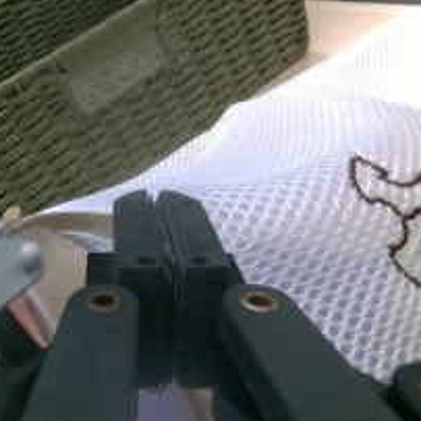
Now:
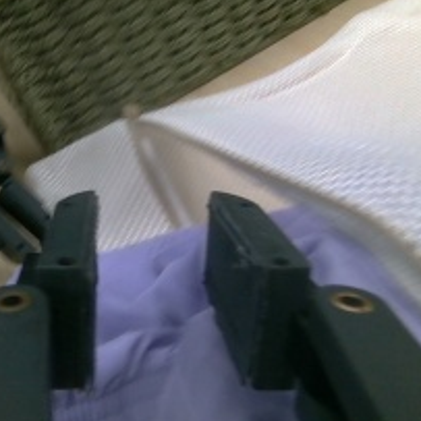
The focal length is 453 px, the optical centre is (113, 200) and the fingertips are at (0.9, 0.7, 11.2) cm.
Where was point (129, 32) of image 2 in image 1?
[17, 170]
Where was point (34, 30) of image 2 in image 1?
out of view
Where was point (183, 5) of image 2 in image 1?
[67, 140]
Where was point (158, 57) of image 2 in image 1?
[50, 187]
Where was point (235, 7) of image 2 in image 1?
[119, 134]
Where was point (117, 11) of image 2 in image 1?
[1, 155]
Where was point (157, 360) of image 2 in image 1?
out of view
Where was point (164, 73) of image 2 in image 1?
[59, 200]
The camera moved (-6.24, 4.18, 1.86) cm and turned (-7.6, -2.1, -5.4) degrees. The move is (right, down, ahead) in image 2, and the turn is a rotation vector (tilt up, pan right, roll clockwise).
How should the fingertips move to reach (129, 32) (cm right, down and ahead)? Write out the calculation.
Match in image 1: (17, 170)
Lens distortion: small
Corrected for the turn = (17, 170) rotated by (7.6, 2.1, 5.4) degrees = (39, 101)
Parallax in x = 39 − 129 = -90 px
Pixels from centre = 39 − 113 = -74 px
Depth = (focal length × move right − pixels from centre × move ahead) ÷ parallax = (453 × (-6.24) − (-74) × 1.86) ÷ (-90) = (-2826.72 − (-137.64)) ÷ (-90) = -2689.08 ÷ (-90) = 29.9 cm
Right of the camera = (x − centre x) × depth ÷ focal length = (129 − 113) × 29.9 ÷ 453 = 1.1 cm
Down from the camera = (y − centre y) × depth ÷ focal length = (32 − 200) × 29.9 ÷ 453 = -11.1 cm
Offset = (right, down, depth) − fingertips = (1.1, -11.1, 29.9) − (0.9, 0.7, 11.2) = (0.2, -11.8, 18.7) cm
Would the fingertips close on that exact spot? no
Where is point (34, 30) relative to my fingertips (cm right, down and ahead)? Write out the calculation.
Match in image 1: out of view, so can't triangulate
Depth ≈ 26.7 cm
Right of the camera = (x − centre x) × depth ÷ focal length = (34 − 113) × 26.7 ÷ 453 = -4.7 cm
Down from the camera = (y − centre y) × depth ÷ focal length = (30 − 200) × 26.7 ÷ 453 = -10.0 cm
Offset = (right, down, depth) − fingertips = (-4.7, -10.0, 26.7) − (0.9, 0.7, 11.2) = (-5.6, -10.7, 15.5) cm
Would the fingertips close on that exact spot? no
